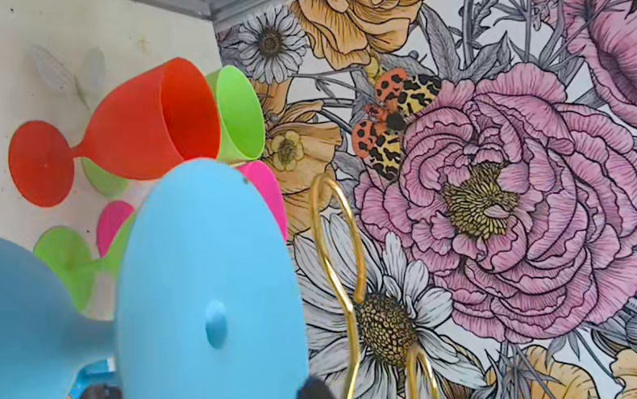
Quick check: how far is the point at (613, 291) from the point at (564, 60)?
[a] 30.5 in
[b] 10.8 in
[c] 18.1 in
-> b
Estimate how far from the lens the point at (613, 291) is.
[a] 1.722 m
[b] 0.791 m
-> b
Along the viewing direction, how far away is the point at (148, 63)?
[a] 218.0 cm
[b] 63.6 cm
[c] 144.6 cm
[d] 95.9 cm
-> b
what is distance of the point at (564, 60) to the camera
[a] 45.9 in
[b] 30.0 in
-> b
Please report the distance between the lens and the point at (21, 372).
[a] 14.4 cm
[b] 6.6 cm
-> a
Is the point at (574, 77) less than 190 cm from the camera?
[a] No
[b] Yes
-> b
